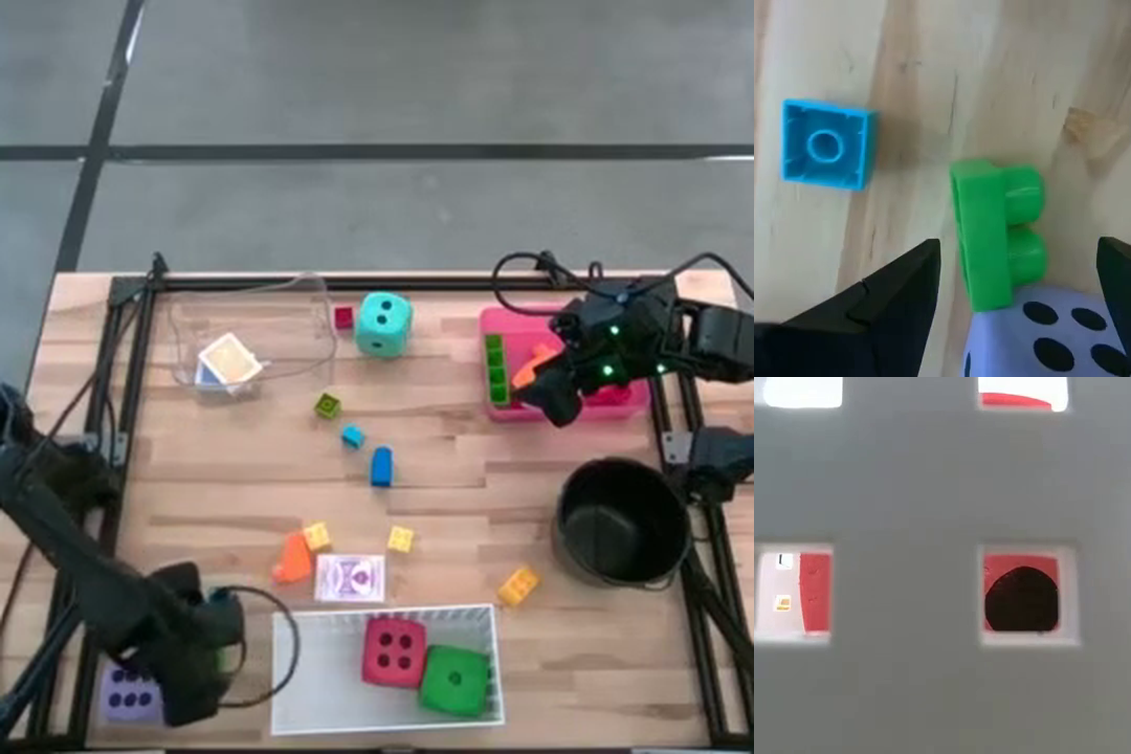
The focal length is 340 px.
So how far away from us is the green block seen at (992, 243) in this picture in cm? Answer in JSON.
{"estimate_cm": 13.9}

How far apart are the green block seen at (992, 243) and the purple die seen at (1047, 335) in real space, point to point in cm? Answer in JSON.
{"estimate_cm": 4.6}

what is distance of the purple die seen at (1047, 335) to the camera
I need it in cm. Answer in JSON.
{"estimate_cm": 13.7}

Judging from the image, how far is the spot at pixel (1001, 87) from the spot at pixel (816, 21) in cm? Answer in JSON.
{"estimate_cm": 8.2}

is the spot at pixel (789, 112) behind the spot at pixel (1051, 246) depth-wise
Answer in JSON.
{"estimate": false}

